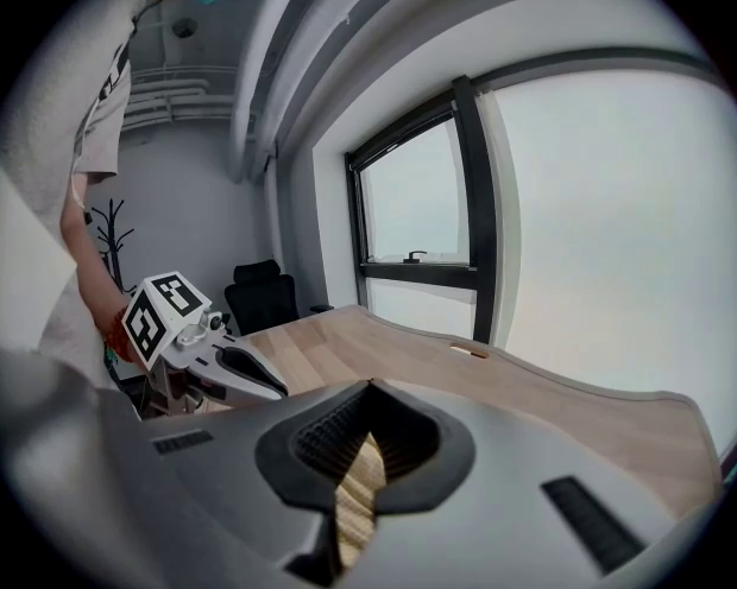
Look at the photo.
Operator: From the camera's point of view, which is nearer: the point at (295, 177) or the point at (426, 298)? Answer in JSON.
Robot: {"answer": "point at (426, 298)"}
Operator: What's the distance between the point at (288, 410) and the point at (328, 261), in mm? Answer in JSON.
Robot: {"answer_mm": 1211}
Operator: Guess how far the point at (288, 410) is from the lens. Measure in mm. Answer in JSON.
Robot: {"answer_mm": 63}
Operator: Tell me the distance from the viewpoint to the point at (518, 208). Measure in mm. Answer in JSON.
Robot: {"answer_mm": 540}
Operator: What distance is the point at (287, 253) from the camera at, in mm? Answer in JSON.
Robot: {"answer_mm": 1710}
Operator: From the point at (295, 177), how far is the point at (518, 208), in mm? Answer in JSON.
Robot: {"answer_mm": 1647}
